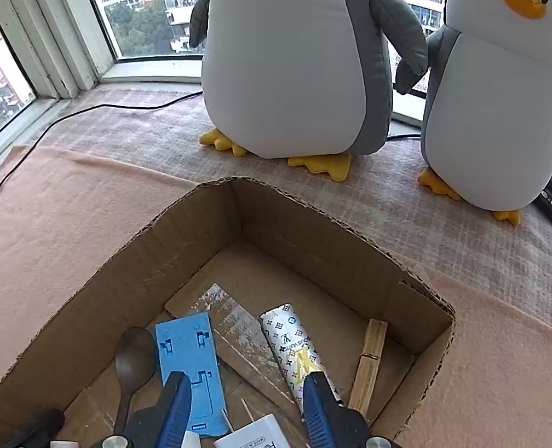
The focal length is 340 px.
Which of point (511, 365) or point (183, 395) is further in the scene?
point (511, 365)

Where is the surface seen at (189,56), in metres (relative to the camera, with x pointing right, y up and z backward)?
(-0.119, 0.256, -0.448)

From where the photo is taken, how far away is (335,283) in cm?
20.9

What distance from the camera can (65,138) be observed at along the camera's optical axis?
40.9cm

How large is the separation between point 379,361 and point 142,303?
0.506ft

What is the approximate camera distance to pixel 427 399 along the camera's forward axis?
17.4 cm

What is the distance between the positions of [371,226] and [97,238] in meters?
0.236

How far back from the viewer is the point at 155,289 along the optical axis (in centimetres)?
21.1

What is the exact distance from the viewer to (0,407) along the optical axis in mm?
132

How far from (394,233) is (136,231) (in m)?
0.214

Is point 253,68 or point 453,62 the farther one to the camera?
point 253,68

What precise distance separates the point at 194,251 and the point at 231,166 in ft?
0.387

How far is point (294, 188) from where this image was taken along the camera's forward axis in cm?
29.4

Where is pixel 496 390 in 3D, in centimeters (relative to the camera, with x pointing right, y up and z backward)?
(15.3, -10.1, -17.1)

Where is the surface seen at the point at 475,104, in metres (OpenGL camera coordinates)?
(0.148, 0.097, -0.210)

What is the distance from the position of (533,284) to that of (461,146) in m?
0.127

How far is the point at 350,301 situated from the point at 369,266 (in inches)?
1.58

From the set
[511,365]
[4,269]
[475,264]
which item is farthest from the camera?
[4,269]

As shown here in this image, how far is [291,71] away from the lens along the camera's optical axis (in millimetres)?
245

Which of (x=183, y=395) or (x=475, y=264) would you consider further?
(x=475, y=264)

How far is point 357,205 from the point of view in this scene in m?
0.277

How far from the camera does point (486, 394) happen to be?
0.170 m

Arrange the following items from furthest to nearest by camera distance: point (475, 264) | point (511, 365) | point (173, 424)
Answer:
point (475, 264) > point (511, 365) > point (173, 424)
